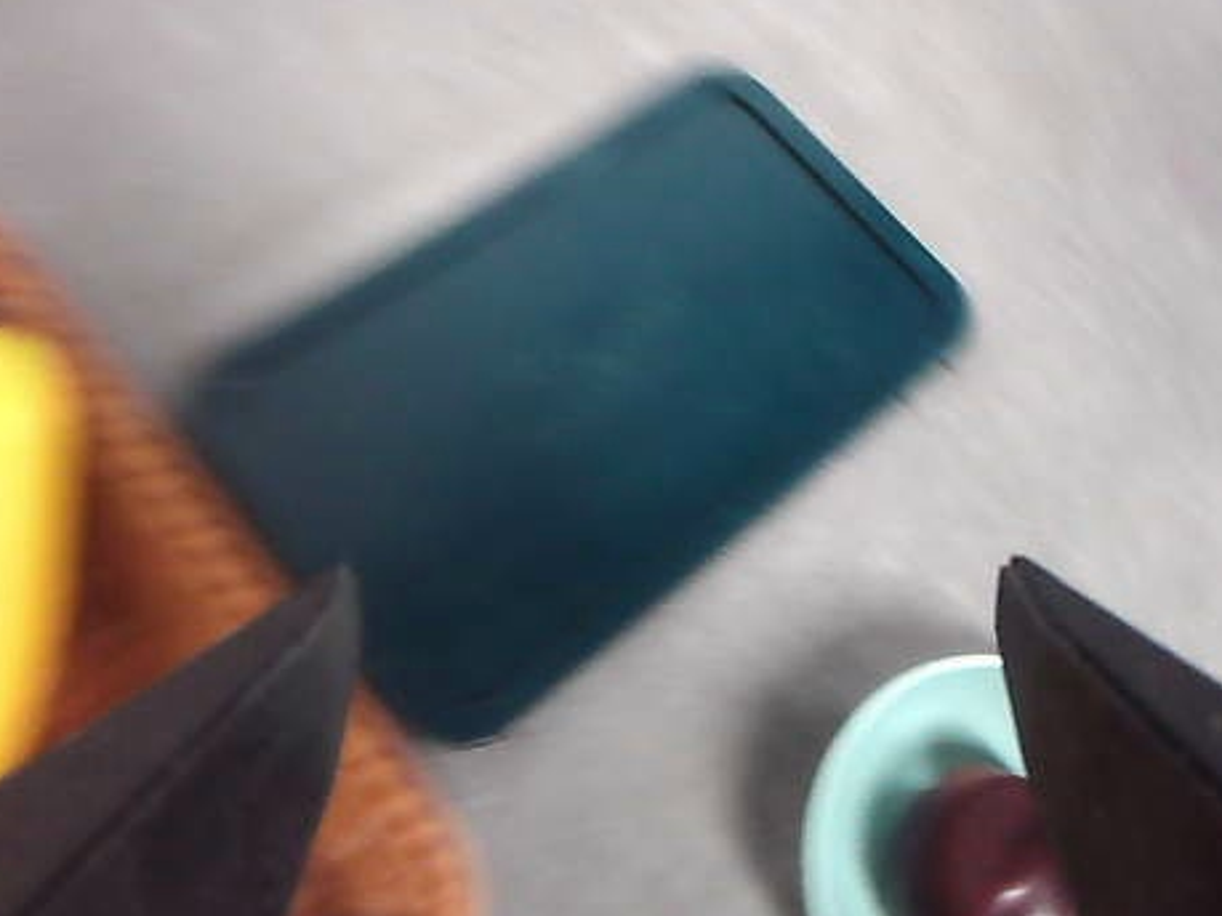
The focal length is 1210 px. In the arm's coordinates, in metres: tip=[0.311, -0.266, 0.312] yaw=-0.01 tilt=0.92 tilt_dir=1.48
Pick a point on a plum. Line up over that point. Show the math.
Plum: pixel (1002, 880)
Going straight down, the gripper lands at: (583, 910)
Gap right in the picture ≈ 0.114 m
Gap up in the picture ≈ 0.003 m
Picture right, in the arm's axes = (cos(yaw), sin(yaw)) = (cos(-0.01), sin(-0.01)) = (1.000, -0.010)
Picture up, in the arm's axes = (-sin(yaw), cos(yaw)) = (0.010, 1.000)
Move = gap right × picture right + gap up × picture up = 0.114 × (1.000, -0.010) + 0.003 × (0.010, 1.000) = (0.114, 0.002) m
Goal = tip + move = (0.311, -0.266) + (0.114, 0.002) = (0.425, -0.264) m
Length of the move = √(0.114² + 0.002²) = 0.114 m
Lined up before the move (within 0.02 m)? 0.114 ≥ 0.02, so no
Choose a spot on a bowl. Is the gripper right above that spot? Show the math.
Bowl: pixel (877, 786)
Going straight down, the gripper lands at: (583, 910)
Gap right in the picture ≈ 0.094 m
Gap up in the picture ≈ 0.037 m
Picture right, in the arm's axes = (cos(yaw), sin(yaw)) = (cos(-0.01), sin(-0.01)) = (1.000, -0.010)
Picture up, in the arm's axes = (-sin(yaw), cos(yaw)) = (0.010, 1.000)
Move = gap right × picture right + gap up × picture up = 0.094 × (1.000, -0.010) + 0.037 × (0.010, 1.000) = (0.094, 0.036) m
Goal = tip + move = (0.311, -0.266) + (0.094, 0.036) = (0.405, -0.230) m
Length of the move = √(0.094² + 0.036²) = 0.101 m
Lined up (within 0.02 m)? 0.101 ≥ 0.02, so no
